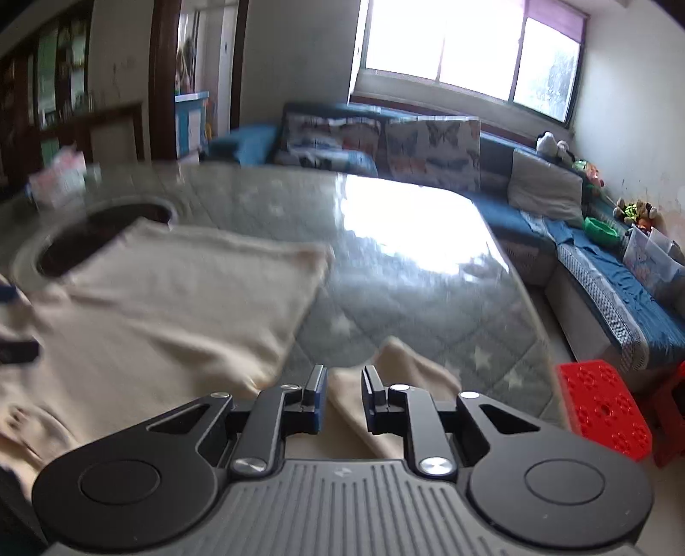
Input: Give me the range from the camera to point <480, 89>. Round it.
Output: 7 feet
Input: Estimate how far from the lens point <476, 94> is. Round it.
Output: 7 feet
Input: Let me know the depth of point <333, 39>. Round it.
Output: 5 feet
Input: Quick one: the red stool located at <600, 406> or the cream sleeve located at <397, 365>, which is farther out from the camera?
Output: the red stool
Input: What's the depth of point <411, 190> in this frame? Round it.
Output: 2 feet
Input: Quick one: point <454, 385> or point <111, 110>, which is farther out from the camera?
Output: point <111, 110>
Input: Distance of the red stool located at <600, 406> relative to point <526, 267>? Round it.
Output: 4 feet
